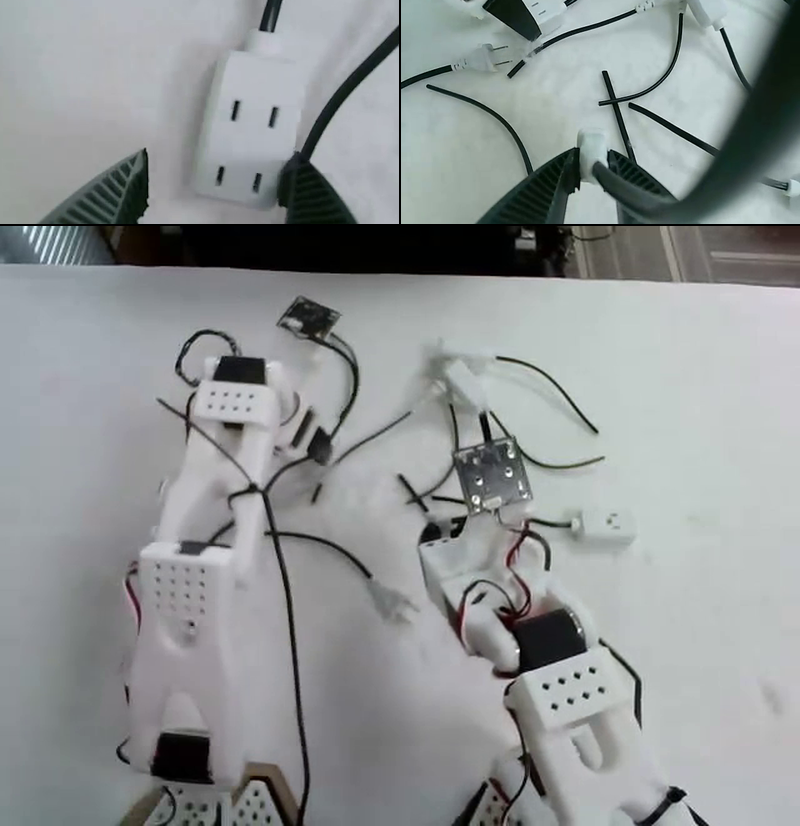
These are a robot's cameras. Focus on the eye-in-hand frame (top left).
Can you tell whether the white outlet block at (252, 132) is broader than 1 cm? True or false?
True
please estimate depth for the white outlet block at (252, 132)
~0.128 m
